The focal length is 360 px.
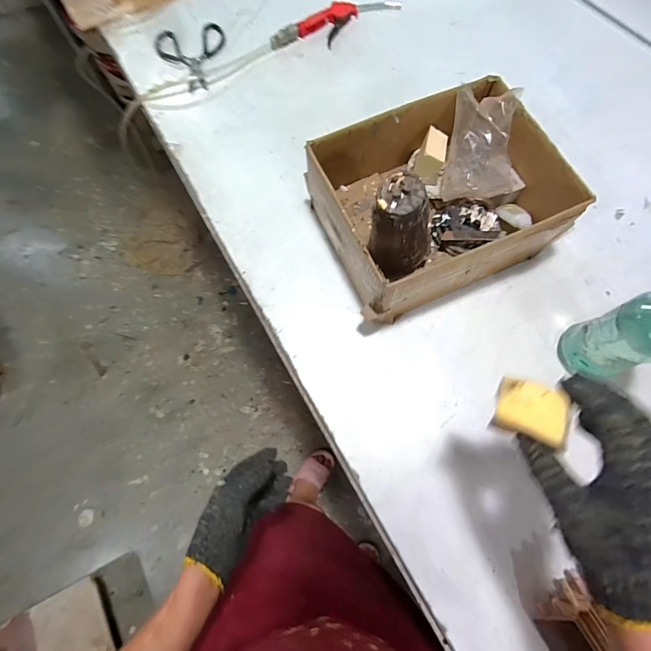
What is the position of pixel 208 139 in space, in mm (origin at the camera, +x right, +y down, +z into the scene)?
(-219, -347, 664)

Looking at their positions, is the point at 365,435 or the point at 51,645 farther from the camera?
the point at 51,645

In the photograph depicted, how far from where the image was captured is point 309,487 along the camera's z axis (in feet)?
3.961

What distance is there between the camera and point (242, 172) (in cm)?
63.8

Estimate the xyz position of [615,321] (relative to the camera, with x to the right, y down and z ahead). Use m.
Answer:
(0.344, -0.005, 0.421)

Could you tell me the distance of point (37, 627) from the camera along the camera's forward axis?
106.5cm

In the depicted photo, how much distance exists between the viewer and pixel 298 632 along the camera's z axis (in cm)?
30.1

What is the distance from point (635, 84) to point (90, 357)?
179.5cm

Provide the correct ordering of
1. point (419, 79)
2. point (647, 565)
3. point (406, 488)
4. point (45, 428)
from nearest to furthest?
1. point (647, 565)
2. point (406, 488)
3. point (419, 79)
4. point (45, 428)

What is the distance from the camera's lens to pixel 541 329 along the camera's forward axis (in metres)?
0.542

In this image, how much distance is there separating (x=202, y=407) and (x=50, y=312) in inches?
29.93

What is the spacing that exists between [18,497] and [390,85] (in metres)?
1.704

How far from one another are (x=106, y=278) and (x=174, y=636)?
1.499 metres

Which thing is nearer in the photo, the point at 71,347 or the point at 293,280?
the point at 293,280

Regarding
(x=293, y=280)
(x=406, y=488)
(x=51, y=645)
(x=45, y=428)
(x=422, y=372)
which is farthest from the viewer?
(x=45, y=428)

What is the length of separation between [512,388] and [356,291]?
0.291m

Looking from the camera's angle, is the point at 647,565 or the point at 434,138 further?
the point at 434,138

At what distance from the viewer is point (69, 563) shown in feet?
3.864

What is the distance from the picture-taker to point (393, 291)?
44.4cm

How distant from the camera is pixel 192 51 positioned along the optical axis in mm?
741

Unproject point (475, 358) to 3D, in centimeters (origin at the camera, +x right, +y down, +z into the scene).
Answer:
(22.4, 4.9, 53.0)

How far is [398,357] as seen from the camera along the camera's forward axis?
0.529m

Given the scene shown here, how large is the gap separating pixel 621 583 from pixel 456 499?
23.5 centimetres
